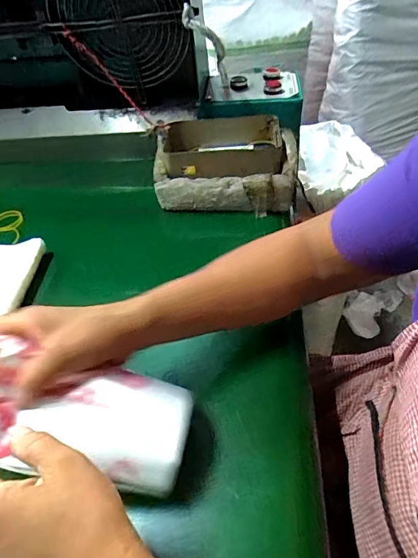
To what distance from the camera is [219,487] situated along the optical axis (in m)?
0.335

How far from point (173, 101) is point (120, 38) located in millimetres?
136

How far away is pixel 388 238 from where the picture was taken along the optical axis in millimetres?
332

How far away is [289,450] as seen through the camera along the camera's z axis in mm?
361

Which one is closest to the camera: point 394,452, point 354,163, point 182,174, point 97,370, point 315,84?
point 97,370

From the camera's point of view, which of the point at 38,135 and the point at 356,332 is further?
the point at 356,332

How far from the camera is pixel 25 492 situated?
0.222 m

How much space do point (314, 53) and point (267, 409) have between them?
1.472 meters

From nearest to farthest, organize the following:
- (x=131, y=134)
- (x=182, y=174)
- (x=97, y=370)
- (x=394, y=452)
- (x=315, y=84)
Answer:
(x=97, y=370) → (x=394, y=452) → (x=182, y=174) → (x=131, y=134) → (x=315, y=84)

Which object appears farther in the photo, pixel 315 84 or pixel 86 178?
pixel 315 84

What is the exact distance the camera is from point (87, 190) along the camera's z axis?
2.454 feet

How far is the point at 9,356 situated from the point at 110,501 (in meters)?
0.148

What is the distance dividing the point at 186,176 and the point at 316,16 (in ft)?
3.810

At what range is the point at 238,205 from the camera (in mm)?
587

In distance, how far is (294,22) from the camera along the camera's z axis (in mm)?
1190

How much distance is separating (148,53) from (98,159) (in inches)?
7.83

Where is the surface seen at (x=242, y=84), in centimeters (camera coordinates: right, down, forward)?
(5.3, -31.1, 66.0)

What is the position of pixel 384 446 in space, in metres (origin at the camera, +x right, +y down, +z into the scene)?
(0.162, 0.155, 0.381)

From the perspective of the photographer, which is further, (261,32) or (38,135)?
(261,32)

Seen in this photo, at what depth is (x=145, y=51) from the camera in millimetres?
591

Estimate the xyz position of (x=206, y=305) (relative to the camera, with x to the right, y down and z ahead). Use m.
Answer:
(-0.002, 0.023, 0.363)

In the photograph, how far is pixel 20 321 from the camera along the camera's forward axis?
1.072 feet

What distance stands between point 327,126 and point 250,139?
501mm
